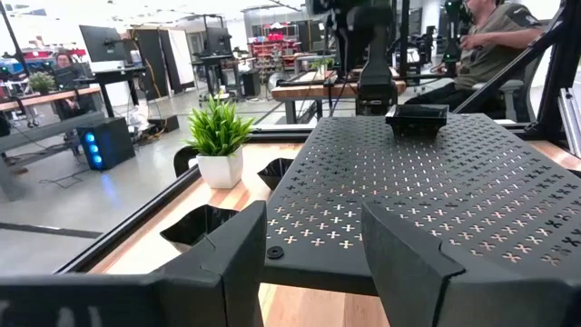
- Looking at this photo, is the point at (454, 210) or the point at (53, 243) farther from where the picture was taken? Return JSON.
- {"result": "point at (53, 243)"}
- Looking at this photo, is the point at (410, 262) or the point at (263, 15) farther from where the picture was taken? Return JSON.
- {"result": "point at (263, 15)"}
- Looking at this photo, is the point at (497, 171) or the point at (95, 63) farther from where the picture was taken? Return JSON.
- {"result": "point at (95, 63)"}
